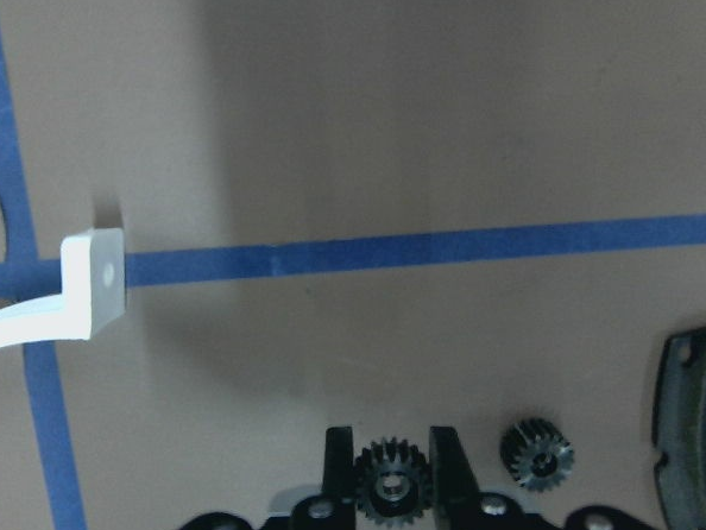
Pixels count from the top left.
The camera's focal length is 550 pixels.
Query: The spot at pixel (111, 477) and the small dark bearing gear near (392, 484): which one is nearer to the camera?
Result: The small dark bearing gear near (392, 484).
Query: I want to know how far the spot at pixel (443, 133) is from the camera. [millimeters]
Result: Roughly 163 millimeters from the viewpoint.
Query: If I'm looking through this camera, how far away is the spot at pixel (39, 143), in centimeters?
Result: 15 centimeters, roughly.
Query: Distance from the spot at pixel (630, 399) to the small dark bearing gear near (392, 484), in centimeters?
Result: The distance is about 10 centimeters.
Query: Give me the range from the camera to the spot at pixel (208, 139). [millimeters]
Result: 155 millimeters or so.
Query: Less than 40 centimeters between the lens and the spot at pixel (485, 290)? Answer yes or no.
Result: yes
